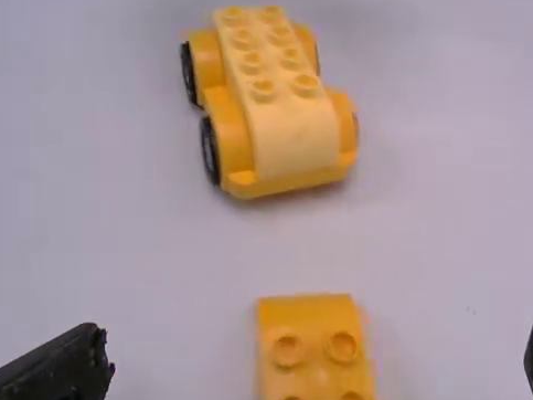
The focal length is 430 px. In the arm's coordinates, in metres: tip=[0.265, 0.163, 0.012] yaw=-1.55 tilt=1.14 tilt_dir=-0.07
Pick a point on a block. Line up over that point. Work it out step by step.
Block: pixel (318, 385)
Where the gripper would land: (295, 386)
Error right in the image ≈ 0.006 m
Error up in the image ≈ 0.000 m
Image right, in the arm's axes = (cos(yaw), sin(yaw)) = (cos(-1.55), sin(-1.55)) = (0.021, -1.000)
Image up, in the arm's axes = (-sin(yaw), cos(yaw)) = (1.000, 0.021)
Move = error right × image right + error up × image up = 0.006 × (0.021, -1.000) + 0.000 × (1.000, 0.021) = (0.000, -0.006) m
New position = tip + move = (0.265, 0.163) + (0.000, -0.006) = (0.265, 0.157) m
Length of the move = √(0.000² + (-0.006)²) = 0.006 m
Lined up to begin with (within 0.02 m)? 0.006 < 0.02, so yes
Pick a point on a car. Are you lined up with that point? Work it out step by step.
Car: pixel (283, 127)
Where the gripper would land: (295, 386)
Error right in the image ≈ -0.009 m
Error up in the image ≈ 0.085 m
Image right, in the arm's axes = (cos(yaw), sin(yaw)) = (cos(-1.55), sin(-1.55)) = (0.021, -1.000)
Image up, in the arm's axes = (-sin(yaw), cos(yaw)) = (1.000, 0.021)
Move = error right × image right + error up × image up = -0.009 × (0.021, -1.000) + 0.085 × (1.000, 0.021) = (0.085, 0.011) m
New position = tip + move = (0.265, 0.163) + (0.085, 0.011) = (0.350, 0.174) m
Length of the move = √(0.085² + 0.011²) = 0.086 m
Lined up (within 0.02 m)? 0.086 ≥ 0.02, so no
